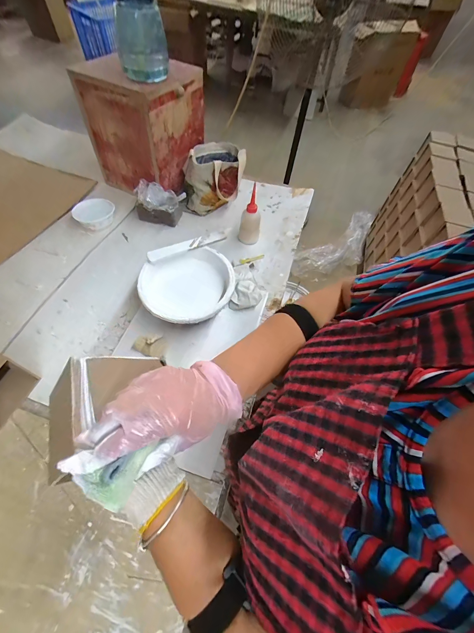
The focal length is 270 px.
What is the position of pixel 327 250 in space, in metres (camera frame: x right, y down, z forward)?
(0.590, -0.427, 1.746)

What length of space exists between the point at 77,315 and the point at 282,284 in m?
0.54

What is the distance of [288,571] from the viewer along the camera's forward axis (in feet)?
0.59

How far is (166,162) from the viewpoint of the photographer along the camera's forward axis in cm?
79.8

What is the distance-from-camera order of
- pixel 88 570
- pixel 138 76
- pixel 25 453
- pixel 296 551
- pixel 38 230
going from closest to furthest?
pixel 296 551 → pixel 88 570 → pixel 25 453 → pixel 138 76 → pixel 38 230

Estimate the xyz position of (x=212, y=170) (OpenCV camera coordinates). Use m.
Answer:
(-0.071, -0.426, 0.783)

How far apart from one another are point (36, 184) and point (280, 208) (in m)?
0.80

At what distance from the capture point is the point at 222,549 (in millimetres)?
258

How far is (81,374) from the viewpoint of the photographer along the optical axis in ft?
0.95

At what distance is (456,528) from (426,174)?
150.2 centimetres

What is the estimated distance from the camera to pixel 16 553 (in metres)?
0.43

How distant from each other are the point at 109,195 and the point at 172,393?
2.924 feet

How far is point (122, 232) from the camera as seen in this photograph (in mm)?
812

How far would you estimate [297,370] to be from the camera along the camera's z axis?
26.7 centimetres

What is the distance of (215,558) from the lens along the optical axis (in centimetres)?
25.0

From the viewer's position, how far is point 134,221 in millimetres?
859

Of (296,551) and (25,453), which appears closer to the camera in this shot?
(296,551)

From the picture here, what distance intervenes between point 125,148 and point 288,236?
21.30 inches

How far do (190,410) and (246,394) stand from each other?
0.08 metres

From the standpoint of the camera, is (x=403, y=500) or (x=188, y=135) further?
(x=188, y=135)

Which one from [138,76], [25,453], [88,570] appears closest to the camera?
[88,570]

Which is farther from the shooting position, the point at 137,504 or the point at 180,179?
the point at 180,179

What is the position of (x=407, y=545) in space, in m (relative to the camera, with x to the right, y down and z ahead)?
(0.093, 0.125, 0.146)
